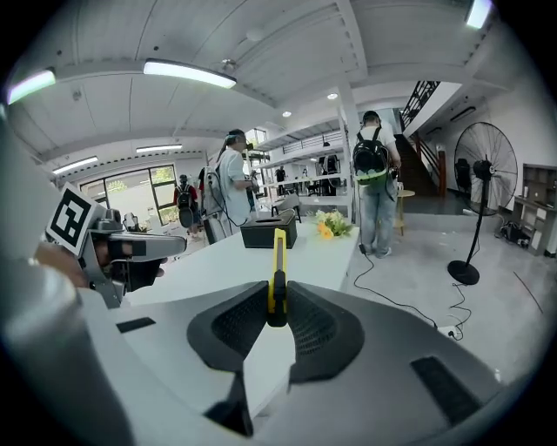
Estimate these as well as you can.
[request] Which object lies further away from the lens, pixel <362, 259> or pixel <284, 204>? Tell me briefly.
[reply] Pixel <284, 204>, by depth.
[request] Which object lies further away from the lens, pixel <334, 126> or pixel <230, 114>? Tell me briefly.
[reply] Pixel <230, 114>, by depth.
[request] Which object lies further away from the lens, pixel <236, 204> or pixel <270, 109>? Tell me briefly.
[reply] Pixel <270, 109>, by depth.
[request] How far is pixel <338, 252> to pixel <230, 114>? Tell me briefly.
[reply] approx 373 cm
